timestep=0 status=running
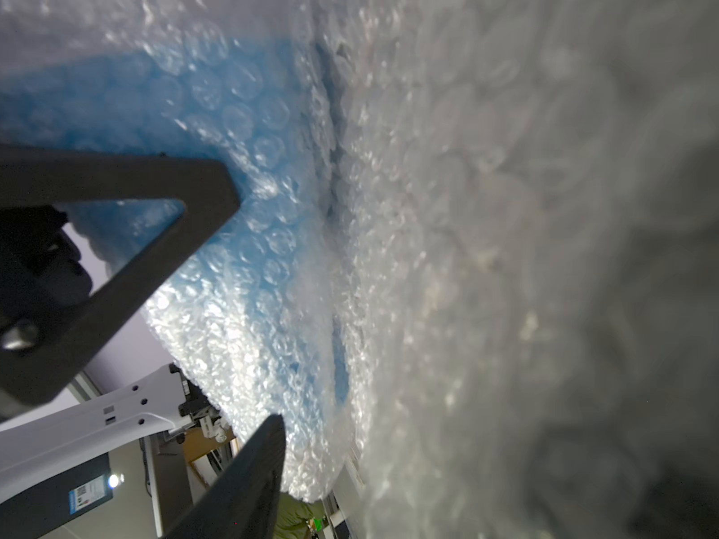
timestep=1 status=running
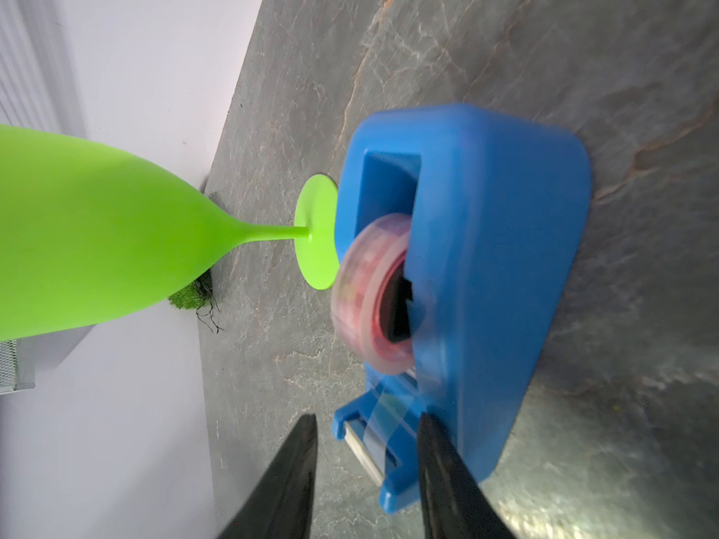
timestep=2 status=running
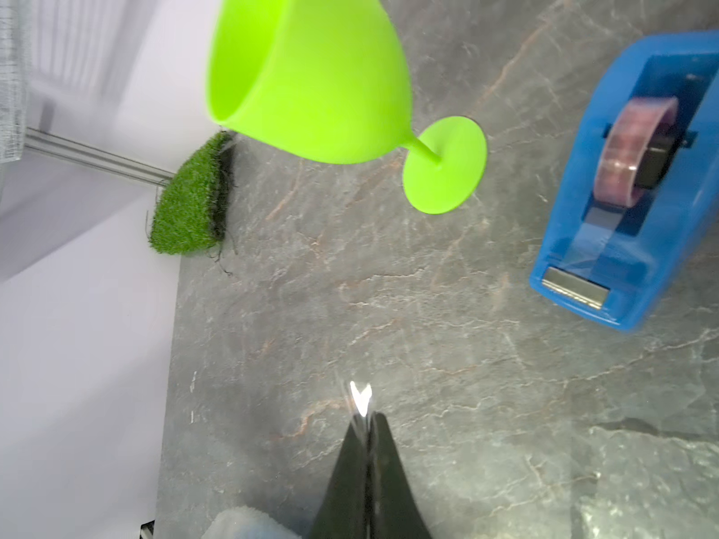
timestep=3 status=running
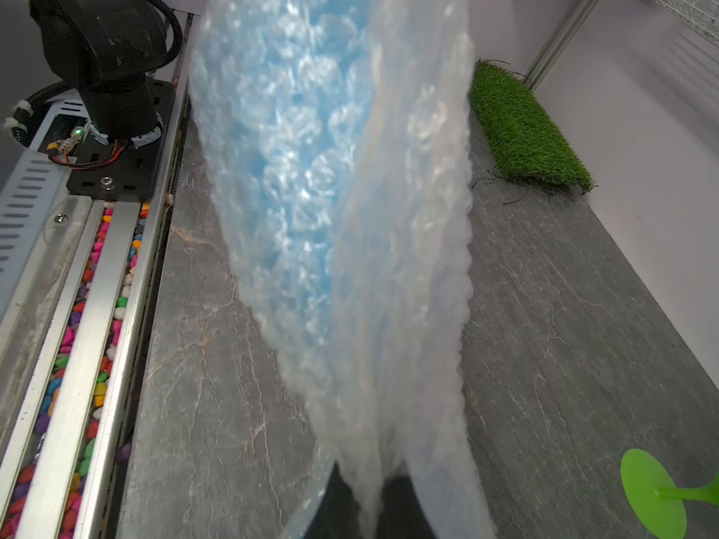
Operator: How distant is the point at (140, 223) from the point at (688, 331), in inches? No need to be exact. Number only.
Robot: 30
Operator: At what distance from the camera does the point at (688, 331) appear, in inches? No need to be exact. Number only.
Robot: 18
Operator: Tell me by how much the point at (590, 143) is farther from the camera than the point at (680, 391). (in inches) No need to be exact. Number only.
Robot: 8
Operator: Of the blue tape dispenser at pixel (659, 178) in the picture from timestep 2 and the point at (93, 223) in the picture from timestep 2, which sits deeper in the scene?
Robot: point at (93, 223) in the picture from timestep 2
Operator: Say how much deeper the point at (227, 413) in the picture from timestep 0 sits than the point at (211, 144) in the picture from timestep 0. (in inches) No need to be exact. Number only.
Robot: 2
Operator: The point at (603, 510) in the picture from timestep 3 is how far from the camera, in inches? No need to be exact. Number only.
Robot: 12
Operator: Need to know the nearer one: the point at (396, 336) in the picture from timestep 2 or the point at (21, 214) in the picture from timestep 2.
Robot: point at (396, 336) in the picture from timestep 2
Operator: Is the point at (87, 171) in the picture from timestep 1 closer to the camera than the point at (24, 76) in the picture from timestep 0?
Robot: no
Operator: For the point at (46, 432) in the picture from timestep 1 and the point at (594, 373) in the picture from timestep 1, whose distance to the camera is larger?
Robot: point at (46, 432) in the picture from timestep 1
